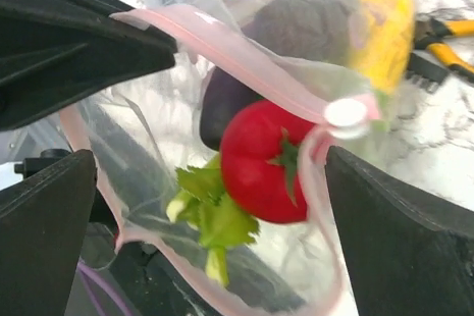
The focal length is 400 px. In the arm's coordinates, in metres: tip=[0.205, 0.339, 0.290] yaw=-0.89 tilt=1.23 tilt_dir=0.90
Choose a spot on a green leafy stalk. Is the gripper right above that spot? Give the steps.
Green leafy stalk: at (208, 215)
Where the gripper would land: (305, 181)
Error right in the picture ≈ -0.065 m
Error up in the picture ≈ -0.017 m
Picture right, in the arm's axes = (cos(yaw), sin(yaw)) = (cos(-0.89), sin(-0.89)) = (0.629, -0.777)
Picture up, in the arm's axes = (-sin(yaw), cos(yaw)) = (0.777, 0.629)
Move = error right × picture right + error up × picture up = -0.065 × (0.629, -0.777) + (-0.017) × (0.777, 0.629) = (-0.054, 0.040) m
Goal = tip + move = (0.205, 0.339) + (-0.054, 0.040) = (0.151, 0.379) m
Length of the move = √((-0.054)² + 0.040²) = 0.067 m
Lined up (within 0.02 m)? 0.067 ≥ 0.02, so no
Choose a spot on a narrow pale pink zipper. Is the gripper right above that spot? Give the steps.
Narrow pale pink zipper: at (232, 52)
Where the gripper would land: (305, 181)
Error right in the picture ≈ 0.009 m, after correcting for the viewing angle (in raw pixels, the point is left of the landing spot)
Error up in the picture ≈ 0.041 m
Picture right, in the arm's axes = (cos(yaw), sin(yaw)) = (cos(-0.89), sin(-0.89)) = (0.629, -0.777)
Picture up, in the arm's axes = (-sin(yaw), cos(yaw)) = (0.777, 0.629)
Move = error right × picture right + error up × picture up = 0.009 × (0.629, -0.777) + 0.041 × (0.777, 0.629) = (0.038, 0.019) m
Goal = tip + move = (0.205, 0.339) + (0.038, 0.019) = (0.243, 0.358) m
Length of the move = √(0.038² + 0.019²) = 0.042 m
Lined up (within 0.02 m)? 0.042 ≥ 0.02, so no
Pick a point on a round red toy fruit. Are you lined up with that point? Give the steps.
Round red toy fruit: at (264, 159)
Where the gripper would land: (305, 181)
Error right in the picture ≈ -0.021 m
Error up in the picture ≈ 0.013 m
Picture right, in the arm's axes = (cos(yaw), sin(yaw)) = (cos(-0.89), sin(-0.89)) = (0.629, -0.777)
Picture up, in the arm's axes = (-sin(yaw), cos(yaw)) = (0.777, 0.629)
Move = error right × picture right + error up × picture up = -0.021 × (0.629, -0.777) + 0.013 × (0.777, 0.629) = (-0.003, 0.024) m
Goal = tip + move = (0.205, 0.339) + (-0.003, 0.024) = (0.202, 0.363) m
Length of the move = √((-0.003)² + 0.024²) = 0.024 m
Lined up (within 0.02 m)? 0.024 ≥ 0.02, so no
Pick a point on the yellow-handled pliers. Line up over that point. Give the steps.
Yellow-handled pliers: at (457, 62)
Where the gripper would land: (305, 181)
Error right in the picture ≈ 0.085 m
Error up in the picture ≈ 0.111 m
Picture right, in the arm's axes = (cos(yaw), sin(yaw)) = (cos(-0.89), sin(-0.89)) = (0.629, -0.777)
Picture up, in the arm's axes = (-sin(yaw), cos(yaw)) = (0.777, 0.629)
Move = error right × picture right + error up × picture up = 0.085 × (0.629, -0.777) + 0.111 × (0.777, 0.629) = (0.140, 0.004) m
Goal = tip + move = (0.205, 0.339) + (0.140, 0.004) = (0.345, 0.343) m
Length of the move = √(0.140² + 0.004²) = 0.140 m
Already lined up (within 0.02 m)? 0.140 ≥ 0.02, so no
